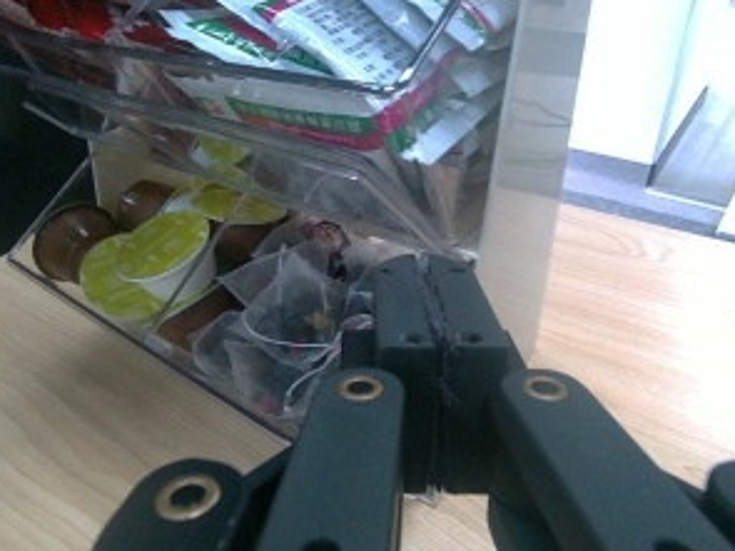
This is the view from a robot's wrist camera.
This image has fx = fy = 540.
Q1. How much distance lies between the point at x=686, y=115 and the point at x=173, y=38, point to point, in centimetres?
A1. Just about 225.5 cm.

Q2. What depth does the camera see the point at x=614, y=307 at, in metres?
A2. Somewhere near 0.360 m.

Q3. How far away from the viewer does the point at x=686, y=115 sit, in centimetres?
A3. The camera is 199.4 cm from the point at x=686, y=115.

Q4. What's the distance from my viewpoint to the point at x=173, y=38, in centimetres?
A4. The point at x=173, y=38 sits about 20.0 cm away.

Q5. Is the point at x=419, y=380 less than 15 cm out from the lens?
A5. yes

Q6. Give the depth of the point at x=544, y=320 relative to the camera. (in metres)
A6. It's roughly 0.355 m from the lens.

